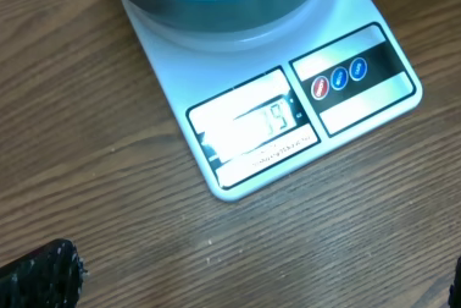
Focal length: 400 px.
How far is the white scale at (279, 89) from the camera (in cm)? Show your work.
True span ≈ 15.0 cm
Edge pixels: (170, 103), (372, 2)
Span in pixels = √((372 - 170)² + (103 - 2)²) = 226 px
Distance = focal length × true span / span in pixels = 400 × 15.0 / 226 = 26.5 cm
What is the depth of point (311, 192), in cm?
25.3
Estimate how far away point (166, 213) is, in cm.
24.7
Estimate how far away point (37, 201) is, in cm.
24.8
